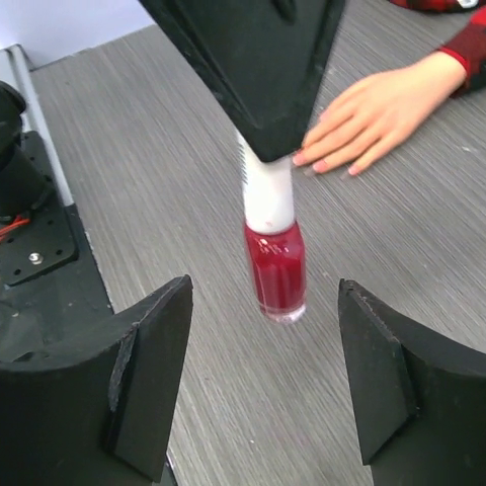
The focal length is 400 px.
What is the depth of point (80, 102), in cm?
49.5
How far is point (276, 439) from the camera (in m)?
0.279
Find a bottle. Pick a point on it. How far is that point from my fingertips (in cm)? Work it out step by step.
Where the fingertips would meet: pixel (262, 290), depth: about 14.9 cm
Bottle: pixel (271, 230), depth: about 12.7 cm
Ahead = object depth - fingertip depth = 12.7 - 14.9 = -2.2 cm
Right of the fingertips: about 0.3 cm
Down from the fingertips: about -2.2 cm
Straight-line distance = sqrt(ahead^2 + right^2 + down^2) = sqrt((-2.2)^2 + 0.3^2 + (-2.2)^2) = 3.1 cm
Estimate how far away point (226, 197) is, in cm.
39.3
